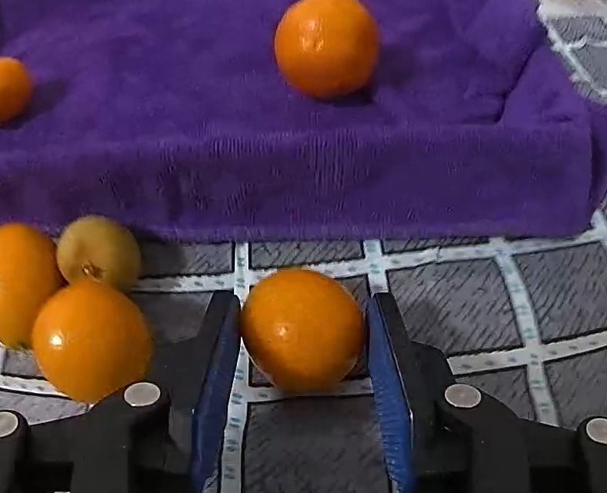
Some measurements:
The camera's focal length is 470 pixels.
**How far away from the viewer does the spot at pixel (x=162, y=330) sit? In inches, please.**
5.5

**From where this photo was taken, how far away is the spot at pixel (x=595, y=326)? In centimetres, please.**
12.3

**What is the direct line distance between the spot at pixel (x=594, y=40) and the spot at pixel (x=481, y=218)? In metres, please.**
0.157

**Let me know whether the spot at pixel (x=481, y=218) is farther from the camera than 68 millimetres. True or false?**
true

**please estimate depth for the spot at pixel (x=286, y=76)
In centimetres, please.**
17.5

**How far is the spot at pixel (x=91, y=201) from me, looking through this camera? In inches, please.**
5.6

